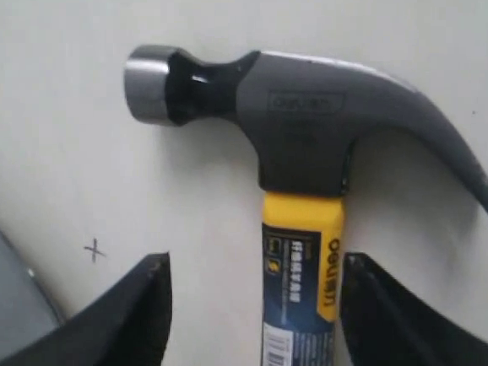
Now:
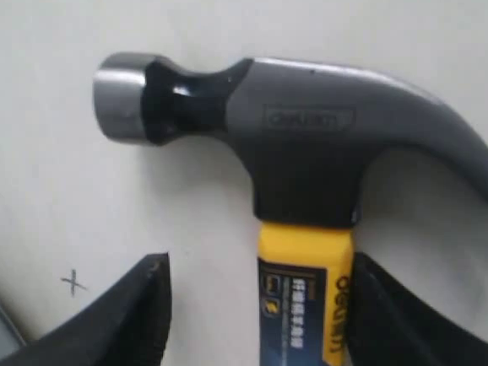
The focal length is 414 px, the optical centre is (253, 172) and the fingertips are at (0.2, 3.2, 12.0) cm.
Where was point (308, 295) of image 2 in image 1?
[305, 255]
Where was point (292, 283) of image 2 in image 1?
[291, 245]
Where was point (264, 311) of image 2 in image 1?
[267, 270]
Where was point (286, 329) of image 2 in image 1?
[286, 285]
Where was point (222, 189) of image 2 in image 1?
[232, 164]
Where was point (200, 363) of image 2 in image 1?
[209, 320]
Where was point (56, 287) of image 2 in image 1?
[79, 255]
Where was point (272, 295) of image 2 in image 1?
[274, 256]
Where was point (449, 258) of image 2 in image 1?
[425, 226]
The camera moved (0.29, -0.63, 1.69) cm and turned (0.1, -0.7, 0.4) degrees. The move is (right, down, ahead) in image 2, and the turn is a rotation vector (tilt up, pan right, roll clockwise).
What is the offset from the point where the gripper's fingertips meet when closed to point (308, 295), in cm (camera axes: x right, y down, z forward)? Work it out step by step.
Same point in image 1: (305, 255)
Lens distortion: small
Corrected for the turn = (305, 255) rotated by (-0.1, 0.7, -0.4) degrees = (311, 256)
Parallax in y = 256 - 295 = -39 px
Pixels from centre = 256 - 172 = 84 px
Depth = (focal length * move down - pixels from centre * move ahead) / parallax = (414 * (-0.63) - 84 * 1.69) / (-39) = (-260.82 - 141.96) / (-39) = -402.78 / (-39) = 10.3 cm
Right of the camera = (x - centre x) * depth / focal length = (308 - 253) * 10.3 / 414 = 1.4 cm
Down from the camera = (y - centre y) * depth / focal length = (295 - 172) * 10.3 / 414 = 3.1 cm
Offset = (right, down, depth) - fingertips = (1.4, 3.1, 10.3) - (0.2, 3.2, 12.0) = (1.2, -0.1, -1.7) cm
Between the fingers? yes
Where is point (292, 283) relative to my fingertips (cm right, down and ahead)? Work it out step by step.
Same point in image 1: (291, 245)
Lens distortion: small
Corrected for the turn = (291, 245) rotated by (-0.1, 0.7, -0.4) degrees = (297, 246)
Parallax in y = 246 - 283 = -37 px
Pixels from centre = 246 - 172 = 74 px
Depth = (focal length * move down - pixels from centre * move ahead) / parallax = (414 * (-0.63) - 74 * 1.69) / (-37) = (-260.82 - 125.06) / (-37) = -385.88 / (-37) = 10.4 cm
Right of the camera = (x - centre x) * depth / focal length = (292 - 253) * 10.4 / 414 = 1.0 cm
Down from the camera = (y - centre y) * depth / focal length = (283 - 172) * 10.4 / 414 = 2.8 cm
Offset = (right, down, depth) - fingertips = (1.0, 2.8, 10.4) - (0.2, 3.2, 12.0) = (0.8, -0.4, -1.6) cm
Between the fingers? yes
